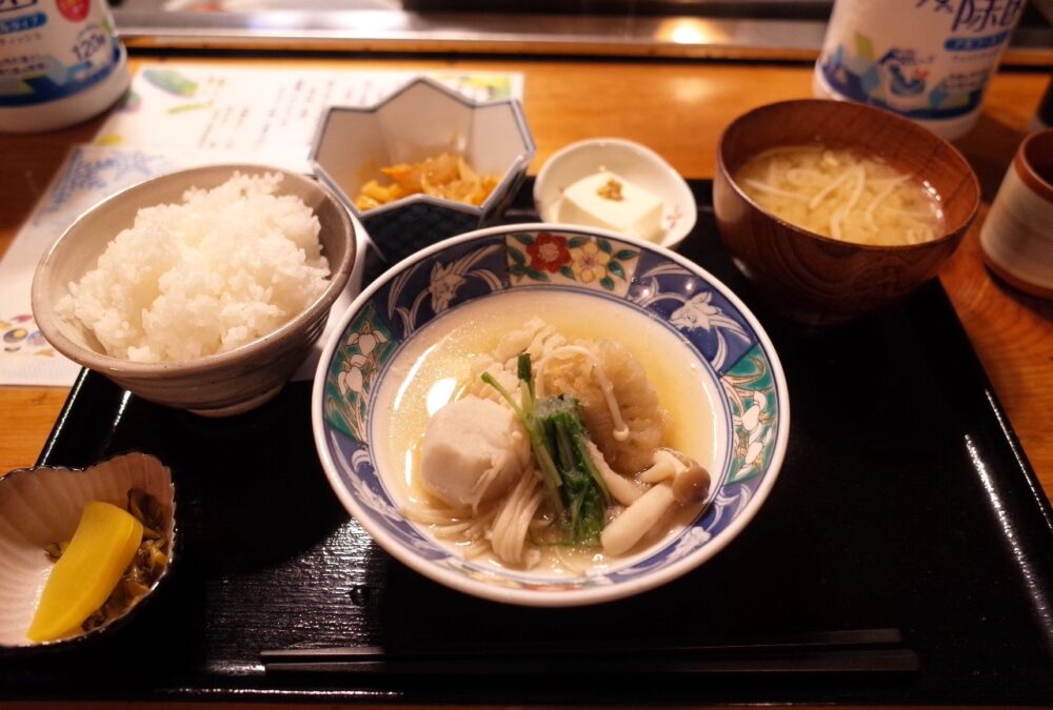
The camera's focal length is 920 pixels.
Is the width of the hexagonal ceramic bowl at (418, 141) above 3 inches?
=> yes
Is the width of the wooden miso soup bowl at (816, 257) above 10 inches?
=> no
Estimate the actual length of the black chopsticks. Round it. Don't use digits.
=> nine inches
